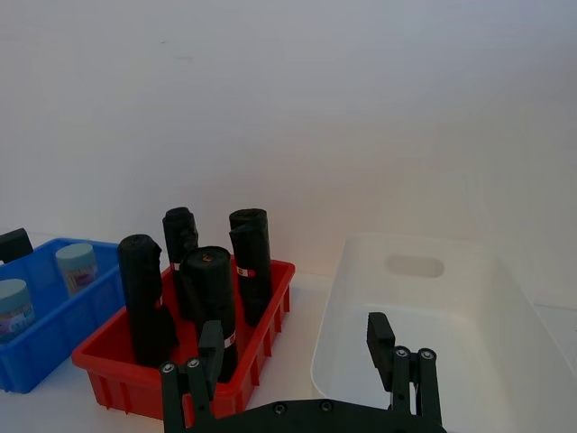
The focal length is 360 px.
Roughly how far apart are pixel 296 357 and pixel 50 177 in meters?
0.610

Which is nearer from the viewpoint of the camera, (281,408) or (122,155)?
(281,408)

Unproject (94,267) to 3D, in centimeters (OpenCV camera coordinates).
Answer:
(-29.3, 7.7, 53.6)

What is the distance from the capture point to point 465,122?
46.8 centimetres

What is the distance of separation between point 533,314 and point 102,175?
69.6 cm

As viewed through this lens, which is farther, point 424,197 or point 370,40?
point 424,197

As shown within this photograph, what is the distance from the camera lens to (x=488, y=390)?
1.261ft

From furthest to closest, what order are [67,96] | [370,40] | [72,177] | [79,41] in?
[72,177], [67,96], [79,41], [370,40]

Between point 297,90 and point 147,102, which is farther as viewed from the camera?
point 147,102

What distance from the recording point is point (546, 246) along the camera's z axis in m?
0.495

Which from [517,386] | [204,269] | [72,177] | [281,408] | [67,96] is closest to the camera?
[281,408]

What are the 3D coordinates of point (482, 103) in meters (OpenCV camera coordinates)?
(0.252, -0.147, 0.454)

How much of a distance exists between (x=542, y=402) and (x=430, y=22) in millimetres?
428

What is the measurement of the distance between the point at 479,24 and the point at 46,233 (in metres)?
0.880

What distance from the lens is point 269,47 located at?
505 millimetres

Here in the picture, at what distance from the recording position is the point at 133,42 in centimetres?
55.9

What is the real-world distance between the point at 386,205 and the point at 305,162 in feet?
0.459

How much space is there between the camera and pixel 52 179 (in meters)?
0.708

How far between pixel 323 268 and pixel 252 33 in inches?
15.12

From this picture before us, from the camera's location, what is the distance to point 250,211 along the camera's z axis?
0.450 metres

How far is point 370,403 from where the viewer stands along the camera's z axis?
1.239 feet

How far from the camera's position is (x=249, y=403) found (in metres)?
0.382

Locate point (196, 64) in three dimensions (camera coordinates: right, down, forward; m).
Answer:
(-0.139, -0.235, 0.544)
